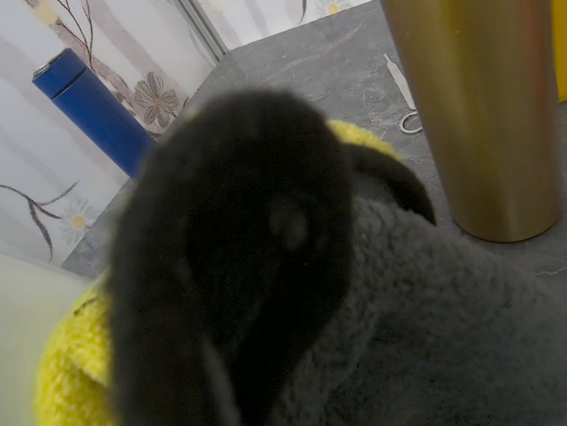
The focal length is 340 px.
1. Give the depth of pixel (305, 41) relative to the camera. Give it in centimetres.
The camera is 60.5 centimetres from pixel (305, 41).
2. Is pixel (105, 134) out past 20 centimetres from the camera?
yes
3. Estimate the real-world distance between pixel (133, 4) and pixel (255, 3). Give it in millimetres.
Straight line: 252 millimetres.
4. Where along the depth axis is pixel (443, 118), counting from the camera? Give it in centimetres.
The depth is 19.0 centimetres.
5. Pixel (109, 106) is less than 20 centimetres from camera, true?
no
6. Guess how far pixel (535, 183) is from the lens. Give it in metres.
Around 0.211 metres.
